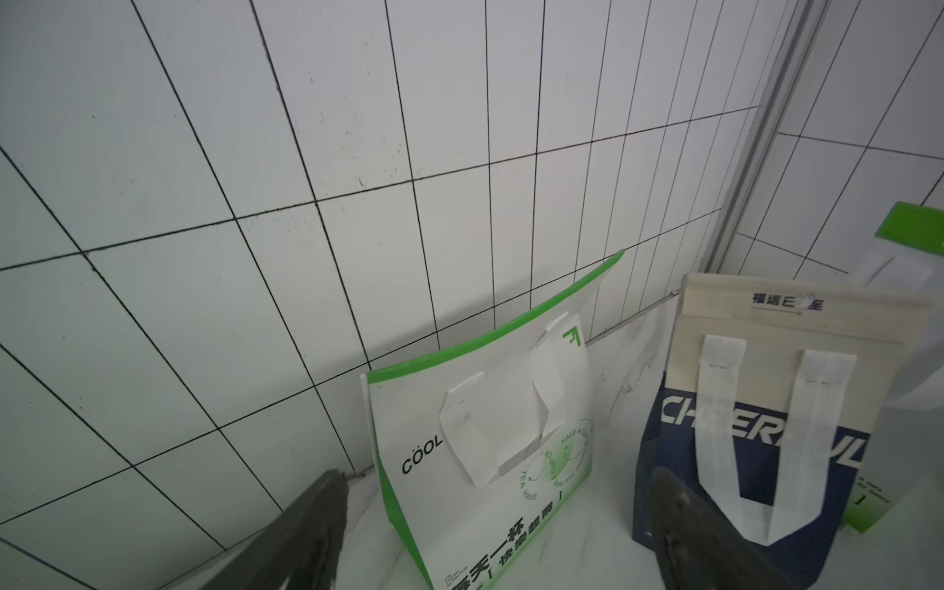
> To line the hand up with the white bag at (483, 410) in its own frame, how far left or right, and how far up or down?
3 mm left, then 86 mm down.
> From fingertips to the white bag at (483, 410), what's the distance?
142 mm.
